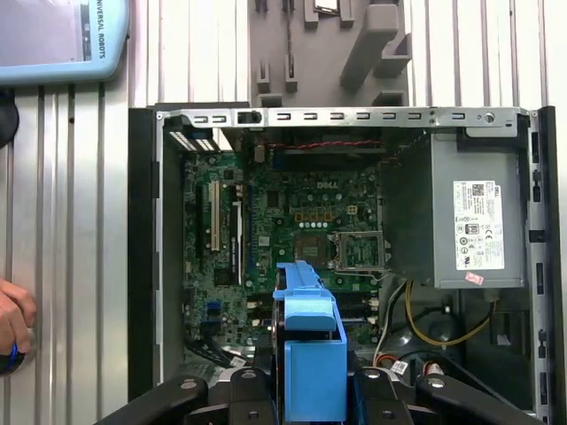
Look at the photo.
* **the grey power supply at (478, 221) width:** 15.2 cm
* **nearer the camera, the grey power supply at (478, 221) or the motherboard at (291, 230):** the grey power supply
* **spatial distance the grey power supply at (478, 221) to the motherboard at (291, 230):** 21.1 cm
